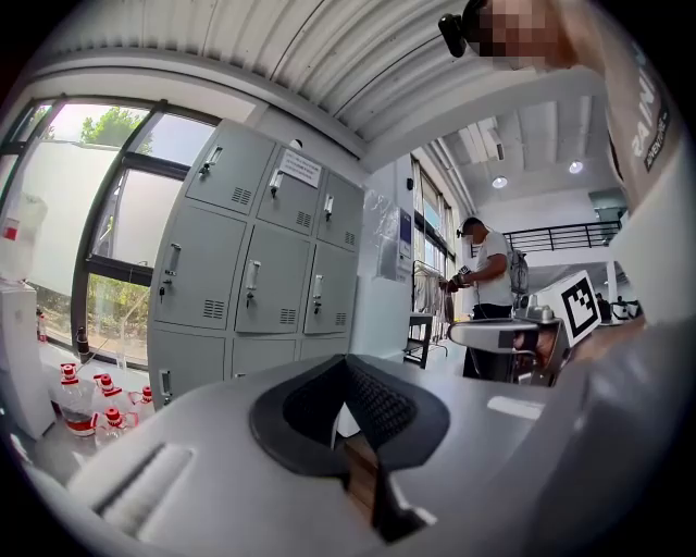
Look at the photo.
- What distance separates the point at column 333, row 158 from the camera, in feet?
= 4.8
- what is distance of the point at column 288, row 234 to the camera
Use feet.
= 2.2
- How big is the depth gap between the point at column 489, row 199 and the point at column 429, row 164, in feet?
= 3.7
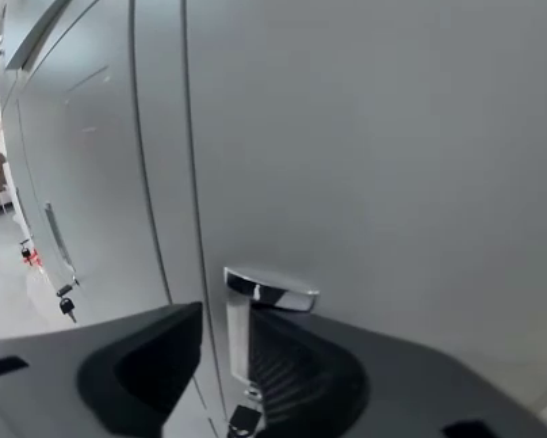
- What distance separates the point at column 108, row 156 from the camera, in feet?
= 0.3
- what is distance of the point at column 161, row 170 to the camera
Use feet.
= 0.3
